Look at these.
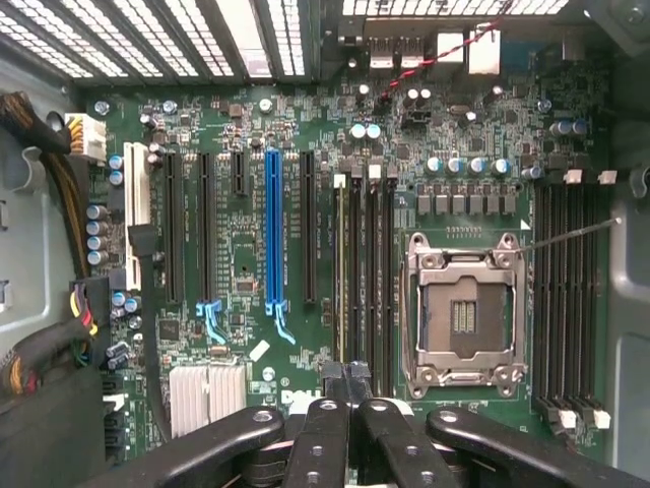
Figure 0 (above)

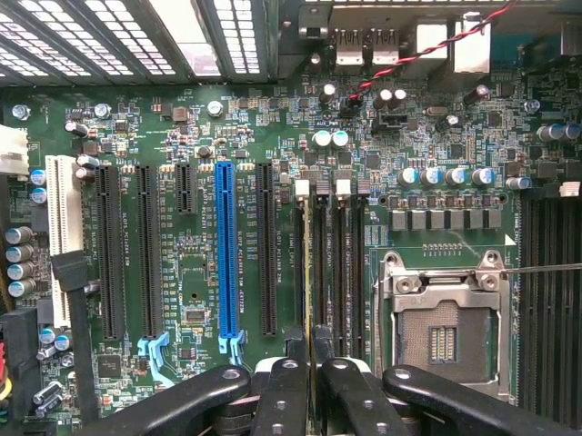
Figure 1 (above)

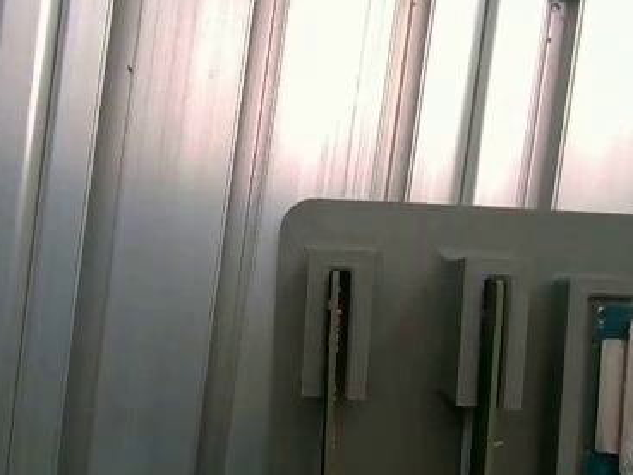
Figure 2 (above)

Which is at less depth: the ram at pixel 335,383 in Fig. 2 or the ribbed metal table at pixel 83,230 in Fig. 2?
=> The closer one is the ram.
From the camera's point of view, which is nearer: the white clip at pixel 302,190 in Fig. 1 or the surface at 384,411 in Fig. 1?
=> The closer one is the surface at 384,411 in Fig. 1.
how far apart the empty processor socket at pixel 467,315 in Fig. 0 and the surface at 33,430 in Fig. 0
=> I'd say 23.0 centimeters.
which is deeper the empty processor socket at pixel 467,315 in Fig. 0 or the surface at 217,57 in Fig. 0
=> I think the empty processor socket at pixel 467,315 in Fig. 0.
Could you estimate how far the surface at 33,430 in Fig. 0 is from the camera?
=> The depth is 17.3 centimeters.
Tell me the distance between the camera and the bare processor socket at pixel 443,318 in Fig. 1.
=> Close to 19.4 centimeters.
